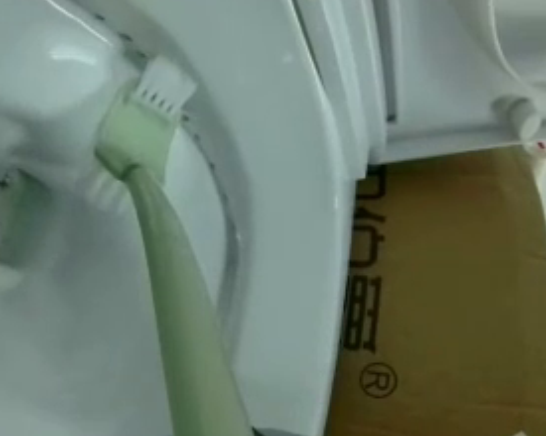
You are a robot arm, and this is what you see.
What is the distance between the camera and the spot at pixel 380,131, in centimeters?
29.8 centimeters
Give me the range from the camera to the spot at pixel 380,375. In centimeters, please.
25.1 centimeters
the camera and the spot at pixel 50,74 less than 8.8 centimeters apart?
no
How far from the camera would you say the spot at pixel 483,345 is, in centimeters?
24.0 centimeters
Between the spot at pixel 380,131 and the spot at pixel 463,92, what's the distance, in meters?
0.095 meters
